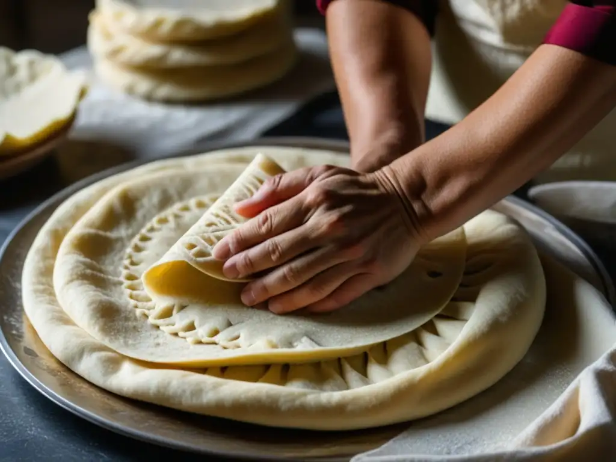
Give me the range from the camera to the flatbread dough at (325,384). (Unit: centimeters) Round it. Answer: 93 cm
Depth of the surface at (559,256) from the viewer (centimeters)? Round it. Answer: 110 cm
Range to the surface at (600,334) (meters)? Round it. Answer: 0.96 m
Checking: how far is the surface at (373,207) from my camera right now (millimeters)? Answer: 985 mm
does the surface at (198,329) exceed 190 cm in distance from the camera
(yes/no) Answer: no
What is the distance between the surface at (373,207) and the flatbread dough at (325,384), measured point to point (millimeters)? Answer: 164 mm
